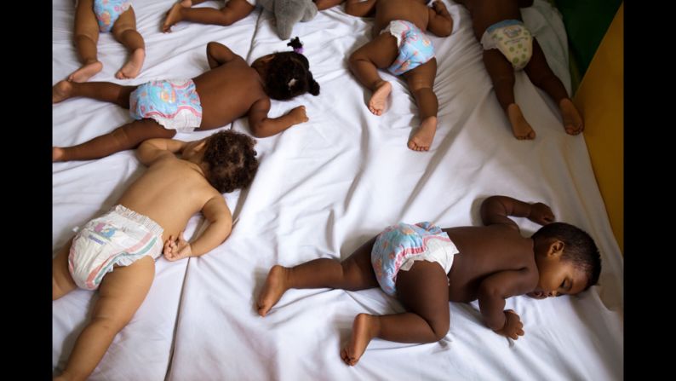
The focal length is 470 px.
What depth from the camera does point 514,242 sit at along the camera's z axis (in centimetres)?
123

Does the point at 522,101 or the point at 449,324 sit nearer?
the point at 449,324

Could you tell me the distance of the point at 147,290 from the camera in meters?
1.15

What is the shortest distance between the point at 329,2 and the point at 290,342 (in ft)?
4.81

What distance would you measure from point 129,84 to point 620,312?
1620mm

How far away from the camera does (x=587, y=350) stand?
1.12 meters

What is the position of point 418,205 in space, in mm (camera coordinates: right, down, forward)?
(230, 44, 1357)

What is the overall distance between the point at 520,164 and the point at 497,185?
119 millimetres

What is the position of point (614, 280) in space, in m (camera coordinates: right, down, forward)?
(0.72, 0.23, 1.23)

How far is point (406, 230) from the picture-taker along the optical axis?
3.86ft

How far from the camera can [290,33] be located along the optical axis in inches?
72.9

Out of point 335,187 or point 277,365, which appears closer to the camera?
point 277,365

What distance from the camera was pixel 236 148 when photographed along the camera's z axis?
4.48 ft

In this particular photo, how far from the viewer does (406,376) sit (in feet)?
3.48

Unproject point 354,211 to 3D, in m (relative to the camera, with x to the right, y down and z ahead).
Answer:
(0.05, 0.06, 1.34)

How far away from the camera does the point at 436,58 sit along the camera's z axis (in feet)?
6.02

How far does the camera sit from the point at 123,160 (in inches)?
55.9

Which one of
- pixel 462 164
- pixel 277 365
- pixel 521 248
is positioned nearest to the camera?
pixel 277 365

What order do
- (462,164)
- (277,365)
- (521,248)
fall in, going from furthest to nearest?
(462,164) → (521,248) → (277,365)

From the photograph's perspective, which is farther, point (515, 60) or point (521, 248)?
point (515, 60)

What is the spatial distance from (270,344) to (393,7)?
1.38 metres

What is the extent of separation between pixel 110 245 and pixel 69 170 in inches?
15.7

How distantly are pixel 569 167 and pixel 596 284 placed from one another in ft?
1.29
